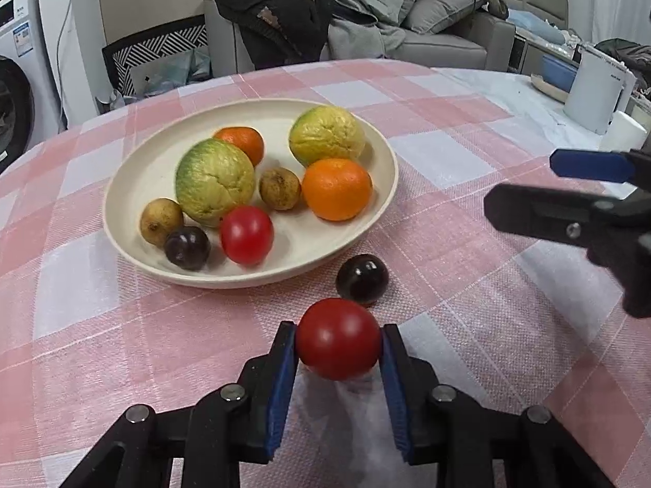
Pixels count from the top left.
Operator: Is the red tomato at (339,335) a place that the cream plate at (308,240) reaches by moving closer to the camera or farther from the camera?
(1) farther (2) closer
Robot: (2) closer
Operator: Choose up or down. In the frame, which way is the cream plate at (308,240) from the red tomato at (339,335)?
(1) down (2) up
Robot: (2) up
Operator: The gripper's maximum opening is 2 centimetres. Is the red tomato at (339,335) too wide to go between the fingers?
(1) No (2) Yes
Robot: (2) Yes
